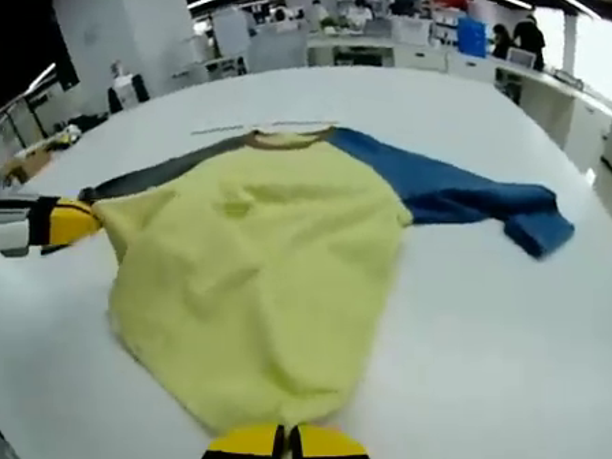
The distance between the camera and the spot at (446,443) comes out to 114 mm.
As the crow flies, the spot at (246,437) to the spot at (224,104) is 732 mm.
Between the spot at (268,328) and the spot at (246,437), the lens is nearest to the spot at (246,437).
The distance separating the spot at (268,328) and the spot at (224,323) is roughly 30 mm.
